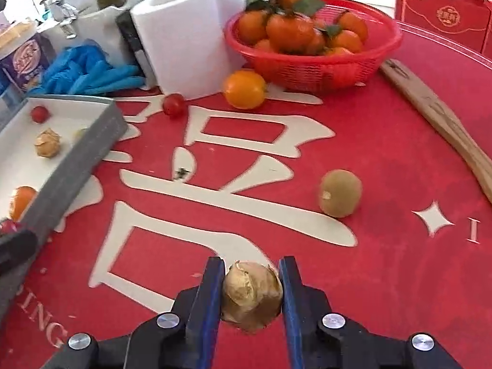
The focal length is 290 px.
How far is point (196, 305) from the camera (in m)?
0.09
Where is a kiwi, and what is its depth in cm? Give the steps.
Location: (340, 192)
Edges: (335, 218), (344, 170)
Apparent size = √((344 − 335)² + (218 − 170)²) = 49 px
Physical size ≈ 2.9 cm
Depth = focal length × physical size ÷ apparent size = 290 × 2.9 ÷ 49 = 17.2 cm
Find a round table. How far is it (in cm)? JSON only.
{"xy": [414, 131], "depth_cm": 21.0}
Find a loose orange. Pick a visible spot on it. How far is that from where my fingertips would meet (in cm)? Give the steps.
Where the fingertips would meet: at (253, 269), depth ≈ 12.9 cm
Loose orange: at (243, 88), depth ≈ 23.0 cm
Forward = object depth − fingertip depth = 23.0 − 12.9 = 10.1 cm
Right of the fingertips ≈ -0.7 cm
Down from the fingertips ≈ -11.8 cm
Straight-line distance = √(forward² + right² + down²) = √(10.1² + (-0.7)² + (-11.8)²) = 15.5 cm
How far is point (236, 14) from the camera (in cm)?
26.8
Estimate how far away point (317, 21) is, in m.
0.27
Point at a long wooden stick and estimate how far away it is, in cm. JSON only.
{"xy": [481, 169], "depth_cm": 16.9}
